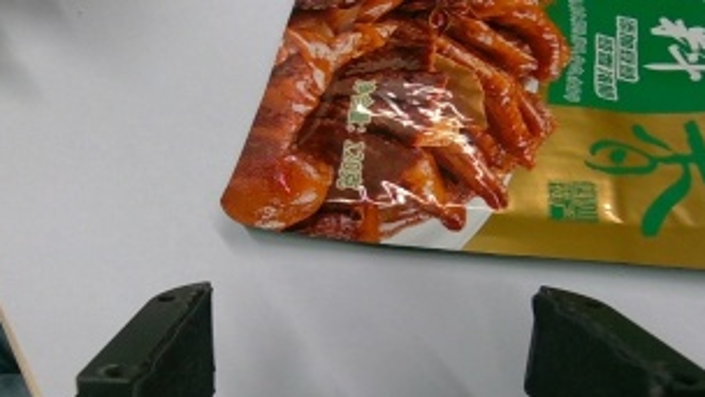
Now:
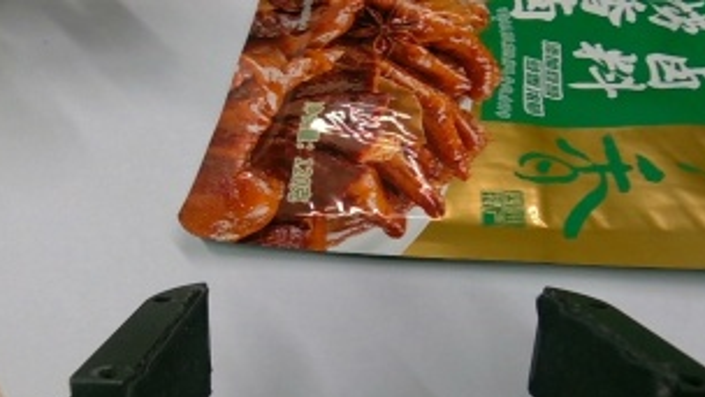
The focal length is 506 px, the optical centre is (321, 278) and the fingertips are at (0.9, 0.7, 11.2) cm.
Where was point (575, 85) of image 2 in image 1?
[653, 66]
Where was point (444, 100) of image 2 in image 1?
[507, 81]
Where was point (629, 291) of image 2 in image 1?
out of view
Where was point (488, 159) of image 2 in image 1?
[555, 146]
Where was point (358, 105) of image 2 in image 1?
[413, 85]
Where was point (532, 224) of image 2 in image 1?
[605, 219]
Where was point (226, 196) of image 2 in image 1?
[270, 180]
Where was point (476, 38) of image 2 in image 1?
[542, 13]
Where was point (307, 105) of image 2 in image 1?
[357, 84]
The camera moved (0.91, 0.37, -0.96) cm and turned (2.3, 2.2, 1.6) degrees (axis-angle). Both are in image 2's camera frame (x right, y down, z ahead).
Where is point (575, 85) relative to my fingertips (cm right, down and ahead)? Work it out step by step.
In image 1: (653, 66)
Lens distortion: small
With the camera's turn undone = (653, 66) rotated by (-2.3, -2.2, -1.6) degrees = (615, 86)
Disparity in x = 615 - 575 = 40 px
Pixels from centre = 615 - 321 = 294 px
Depth = (focal length * move right - pixels from centre * move ahead) / disparity = (506 * 0.91 - 294 * (-0.96)) / 40 = (460.46 - (-282.24)) / 40 = 742.7 / 40 = 18.6 cm
Right of the camera = (x - centre x) * depth / focal length = (575 - 321) * 18.6 / 506 = 9.3 cm
Down from the camera = (y - centre y) * depth / focal length = (85 - 278) * 18.6 / 506 = -7.1 cm
Offset = (right, down, depth) - fingertips = (9.3, -7.1, 18.6) - (0.9, 0.7, 11.2) = (8.4, -7.8, 7.4) cm
Would closing now pinch that exact spot? no
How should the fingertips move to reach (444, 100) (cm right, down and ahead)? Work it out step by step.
In image 1: (507, 81)
Lens distortion: small
With the camera's turn undone = (507, 81) rotated by (-2.3, -2.2, -1.6) degrees = (478, 102)
Disparity in x = 478 - 444 = 34 px
Pixels from centre = 478 - 321 = 157 px
Depth = (focal length * move right - pixels from centre * move ahead) / disparity = (506 * 0.91 - 157 * (-0.96)) / 34 = (460.46 - (-150.72)) / 34 = 611.18 / 34 = 18.0 cm
Right of the camera = (x - centre x) * depth / focal length = (444 - 321) * 18.0 / 506 = 4.4 cm
Down from the camera = (y - centre y) * depth / focal length = (100 - 278) * 18.0 / 506 = -6.3 cm
Offset = (right, down, depth) - fingertips = (4.4, -6.3, 18.0) - (0.9, 0.7, 11.2) = (3.5, -7.0, 6.8) cm
Would closing now pinch that exact spot? no
